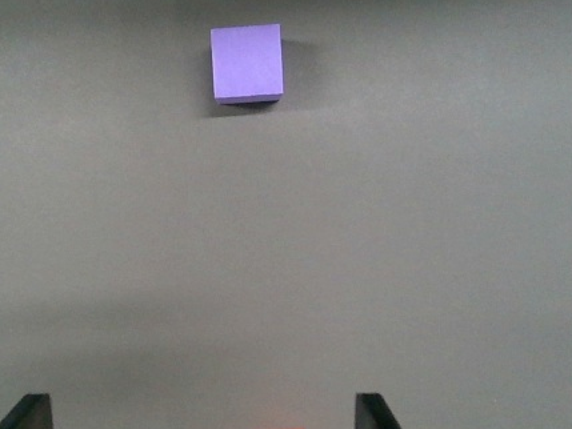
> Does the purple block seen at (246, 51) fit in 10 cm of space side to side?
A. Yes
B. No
A. Yes
